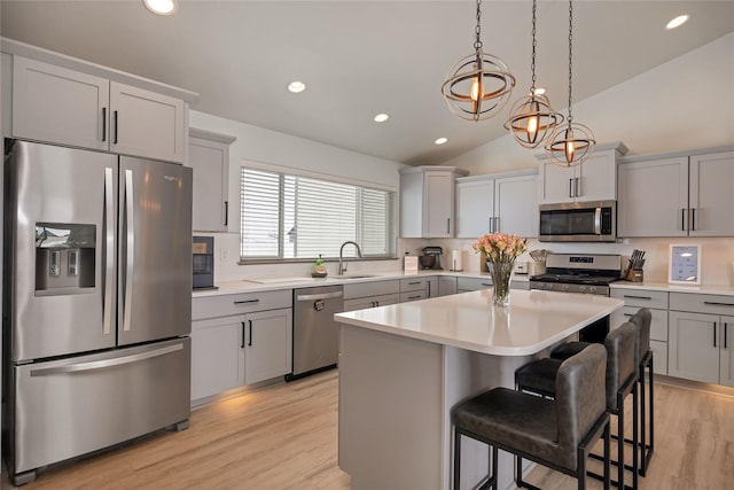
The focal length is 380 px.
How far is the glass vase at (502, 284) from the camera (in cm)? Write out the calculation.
Opposite edges: (500, 262), (500, 306)
True span ≈ 26.4 cm
Span in the image = 306 - 262 = 44 px
Distance = focal length · true span / span in the image = 380 · 26.4 / 44 = 228.0 cm
